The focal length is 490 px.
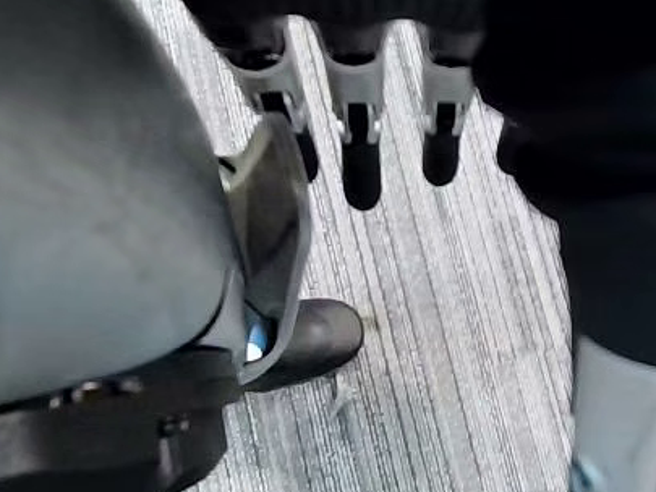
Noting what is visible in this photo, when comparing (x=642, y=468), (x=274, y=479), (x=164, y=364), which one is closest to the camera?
(x=642, y=468)

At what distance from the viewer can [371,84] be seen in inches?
5.77

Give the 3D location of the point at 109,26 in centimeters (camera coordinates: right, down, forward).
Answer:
(-2.7, -2.8, 7.1)

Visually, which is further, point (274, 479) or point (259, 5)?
point (274, 479)

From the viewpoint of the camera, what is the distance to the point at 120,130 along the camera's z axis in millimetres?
72

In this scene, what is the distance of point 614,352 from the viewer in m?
0.054

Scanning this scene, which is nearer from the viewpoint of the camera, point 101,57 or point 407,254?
point 101,57

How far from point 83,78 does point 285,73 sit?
3.04 inches

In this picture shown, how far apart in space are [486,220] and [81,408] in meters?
0.420

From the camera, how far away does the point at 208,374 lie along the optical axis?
0.308ft

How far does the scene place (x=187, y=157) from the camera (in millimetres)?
84

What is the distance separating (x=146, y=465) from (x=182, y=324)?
24 mm

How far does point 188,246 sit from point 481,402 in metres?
0.377

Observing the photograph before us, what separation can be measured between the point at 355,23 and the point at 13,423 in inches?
2.91

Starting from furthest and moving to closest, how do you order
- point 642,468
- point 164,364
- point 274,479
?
point 274,479
point 164,364
point 642,468

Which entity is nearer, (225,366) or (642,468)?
(642,468)

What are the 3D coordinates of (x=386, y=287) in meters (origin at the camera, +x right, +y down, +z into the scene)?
(0.051, 0.036, 0.425)

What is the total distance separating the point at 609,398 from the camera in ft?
0.190

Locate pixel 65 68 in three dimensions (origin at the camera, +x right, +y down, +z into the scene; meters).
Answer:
(-0.030, -0.021, 0.066)

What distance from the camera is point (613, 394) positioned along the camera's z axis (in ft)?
0.188

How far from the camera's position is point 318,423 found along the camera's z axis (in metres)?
0.389

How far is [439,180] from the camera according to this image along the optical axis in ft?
0.660

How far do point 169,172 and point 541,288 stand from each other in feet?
1.392
